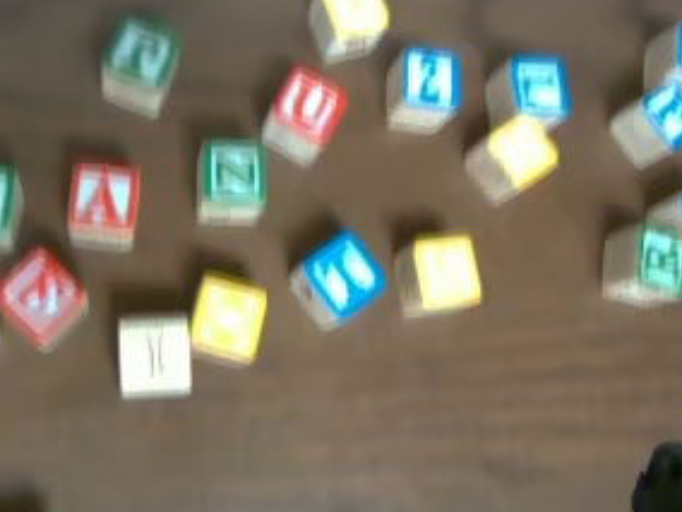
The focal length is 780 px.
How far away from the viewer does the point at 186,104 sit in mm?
391

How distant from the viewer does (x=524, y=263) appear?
0.426 metres

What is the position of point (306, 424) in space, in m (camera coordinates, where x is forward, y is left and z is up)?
(0.376, 0.018, -0.079)

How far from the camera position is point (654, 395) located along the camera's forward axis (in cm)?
43.1

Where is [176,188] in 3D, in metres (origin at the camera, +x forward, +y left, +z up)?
(0.381, 0.082, 0.033)

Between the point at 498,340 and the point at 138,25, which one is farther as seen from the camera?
the point at 498,340

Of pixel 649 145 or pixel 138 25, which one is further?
pixel 649 145

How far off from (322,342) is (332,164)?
0.092m

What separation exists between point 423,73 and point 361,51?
45mm

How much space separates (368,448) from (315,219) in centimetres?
11.4

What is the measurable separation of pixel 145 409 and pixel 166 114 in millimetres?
146

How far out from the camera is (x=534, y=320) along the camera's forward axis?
42.1cm

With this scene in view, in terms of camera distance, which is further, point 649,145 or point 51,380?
point 649,145

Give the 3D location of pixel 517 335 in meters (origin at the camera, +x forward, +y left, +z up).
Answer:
(0.416, -0.089, -0.040)

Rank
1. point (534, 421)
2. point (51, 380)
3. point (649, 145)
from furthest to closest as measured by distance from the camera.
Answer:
point (649, 145)
point (534, 421)
point (51, 380)

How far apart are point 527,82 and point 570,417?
17.2 cm

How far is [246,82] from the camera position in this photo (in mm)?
403

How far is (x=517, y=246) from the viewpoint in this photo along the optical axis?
1.401ft

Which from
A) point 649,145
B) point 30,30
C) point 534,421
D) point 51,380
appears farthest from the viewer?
point 649,145

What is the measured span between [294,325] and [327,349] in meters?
0.020

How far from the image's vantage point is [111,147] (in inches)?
14.79

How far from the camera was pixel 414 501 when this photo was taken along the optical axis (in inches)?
15.07

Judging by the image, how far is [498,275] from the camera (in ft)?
1.380
